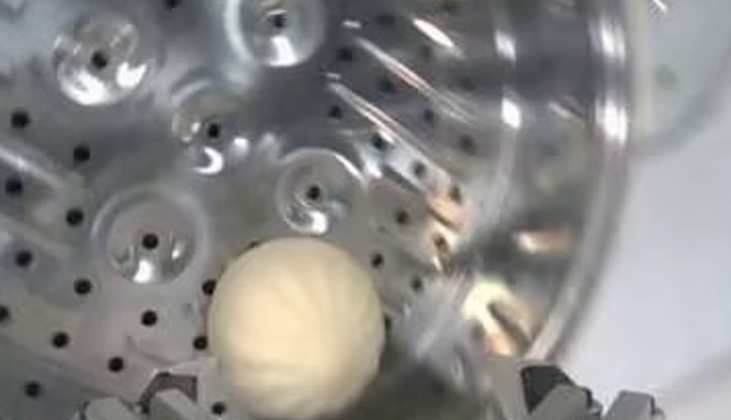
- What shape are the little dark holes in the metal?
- Round.
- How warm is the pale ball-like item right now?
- Can't tell its temperature from a photo.
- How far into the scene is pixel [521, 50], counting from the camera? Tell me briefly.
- I'd say 30.2 cm.
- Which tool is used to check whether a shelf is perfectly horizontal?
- A spirit level.
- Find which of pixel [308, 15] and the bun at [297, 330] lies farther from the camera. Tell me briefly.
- Pixel [308, 15], it's more distant.
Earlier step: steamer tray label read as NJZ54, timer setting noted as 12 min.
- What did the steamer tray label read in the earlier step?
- NJZ54
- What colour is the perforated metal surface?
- The perforated metal surface is silver-grey.
